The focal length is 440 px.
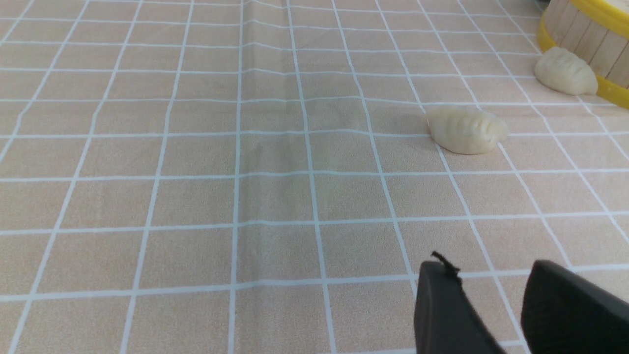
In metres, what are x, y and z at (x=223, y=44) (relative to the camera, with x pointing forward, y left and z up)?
(0.393, 0.082, 0.122)

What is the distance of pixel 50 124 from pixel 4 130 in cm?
2.8

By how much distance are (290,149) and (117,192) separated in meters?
0.11

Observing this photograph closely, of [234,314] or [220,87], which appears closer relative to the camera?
[234,314]

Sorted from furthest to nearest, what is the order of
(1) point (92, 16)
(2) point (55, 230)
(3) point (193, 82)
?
(1) point (92, 16), (3) point (193, 82), (2) point (55, 230)

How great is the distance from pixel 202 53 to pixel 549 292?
0.34 meters

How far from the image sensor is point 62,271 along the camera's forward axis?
0.23 metres

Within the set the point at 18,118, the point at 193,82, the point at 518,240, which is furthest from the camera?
the point at 193,82

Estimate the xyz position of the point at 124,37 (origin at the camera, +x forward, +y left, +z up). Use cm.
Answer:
(38.7, 16.7, 12.6)

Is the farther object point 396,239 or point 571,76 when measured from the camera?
point 571,76

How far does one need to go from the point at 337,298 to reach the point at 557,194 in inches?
6.82

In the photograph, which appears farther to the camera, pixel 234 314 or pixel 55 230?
pixel 55 230

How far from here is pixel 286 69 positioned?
0.37 m

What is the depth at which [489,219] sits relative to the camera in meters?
0.28

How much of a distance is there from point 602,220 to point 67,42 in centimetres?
42.6

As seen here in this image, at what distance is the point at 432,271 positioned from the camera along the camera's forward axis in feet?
0.34

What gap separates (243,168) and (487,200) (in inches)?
6.32

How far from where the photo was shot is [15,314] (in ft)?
0.69

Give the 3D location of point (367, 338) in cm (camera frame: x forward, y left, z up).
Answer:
(21.8, -2.5, -7.6)

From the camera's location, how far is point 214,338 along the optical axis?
212 mm

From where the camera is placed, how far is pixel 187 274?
0.23 metres

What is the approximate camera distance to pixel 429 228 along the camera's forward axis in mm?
269

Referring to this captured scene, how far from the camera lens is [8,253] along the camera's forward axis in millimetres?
232
